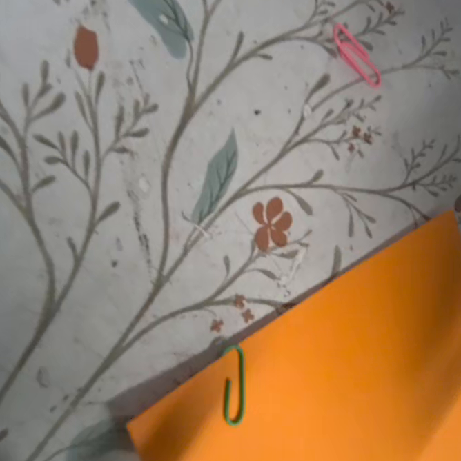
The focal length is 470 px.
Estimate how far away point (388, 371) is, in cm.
17.0
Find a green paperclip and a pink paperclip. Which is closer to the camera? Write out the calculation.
Green paperclip: at (234, 422), depth ≈ 13.8 cm
Pink paperclip: at (350, 48), depth ≈ 16.4 cm
Compare the depths: 13.8 < 16.4
Answer: green paperclip
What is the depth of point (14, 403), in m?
0.11
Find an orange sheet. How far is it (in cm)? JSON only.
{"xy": [373, 434], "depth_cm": 16.5}
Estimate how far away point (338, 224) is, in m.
0.16
